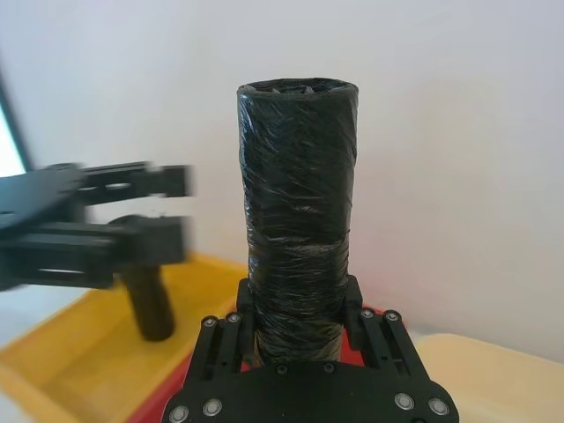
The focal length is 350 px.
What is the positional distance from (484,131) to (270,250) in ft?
0.84

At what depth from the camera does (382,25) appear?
1.007 ft

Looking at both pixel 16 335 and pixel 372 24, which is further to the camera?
pixel 16 335

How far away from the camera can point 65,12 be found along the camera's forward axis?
0.54m

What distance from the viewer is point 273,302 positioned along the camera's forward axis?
14.6 centimetres

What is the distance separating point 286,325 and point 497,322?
33.8 cm

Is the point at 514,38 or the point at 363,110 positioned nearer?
the point at 514,38

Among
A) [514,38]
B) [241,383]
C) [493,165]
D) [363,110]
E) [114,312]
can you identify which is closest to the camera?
[241,383]

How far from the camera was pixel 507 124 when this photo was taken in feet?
0.94

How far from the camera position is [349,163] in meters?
0.12

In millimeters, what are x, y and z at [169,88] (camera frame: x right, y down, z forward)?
(-159, -179, 501)

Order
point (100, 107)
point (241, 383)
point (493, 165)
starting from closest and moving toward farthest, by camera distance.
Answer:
point (241, 383) < point (493, 165) < point (100, 107)

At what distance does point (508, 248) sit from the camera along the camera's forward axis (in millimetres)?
338

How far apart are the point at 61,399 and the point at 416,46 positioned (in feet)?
1.61

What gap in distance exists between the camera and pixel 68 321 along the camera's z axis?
1.268 feet

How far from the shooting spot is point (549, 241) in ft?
1.02

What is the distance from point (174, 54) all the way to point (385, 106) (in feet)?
0.98

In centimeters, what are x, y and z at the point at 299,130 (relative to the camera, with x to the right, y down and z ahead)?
(0.6, -2.6, 11.0)

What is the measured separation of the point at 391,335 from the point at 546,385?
257 mm

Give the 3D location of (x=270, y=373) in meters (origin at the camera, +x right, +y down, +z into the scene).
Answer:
(-0.003, 0.052, 0.111)

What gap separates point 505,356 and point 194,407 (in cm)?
31.1

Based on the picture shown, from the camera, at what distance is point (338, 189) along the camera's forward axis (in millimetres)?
126

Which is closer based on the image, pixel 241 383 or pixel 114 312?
pixel 241 383
